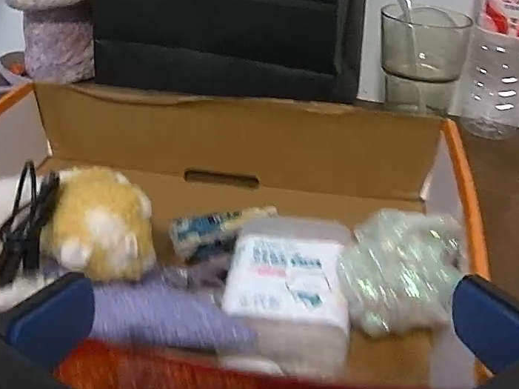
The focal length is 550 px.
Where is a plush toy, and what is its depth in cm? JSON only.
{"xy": [98, 230], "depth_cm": 26.3}
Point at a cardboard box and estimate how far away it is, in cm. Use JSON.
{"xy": [320, 161], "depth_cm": 39.6}
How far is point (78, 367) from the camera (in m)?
0.208
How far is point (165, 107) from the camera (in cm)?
40.6
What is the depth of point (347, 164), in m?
0.393
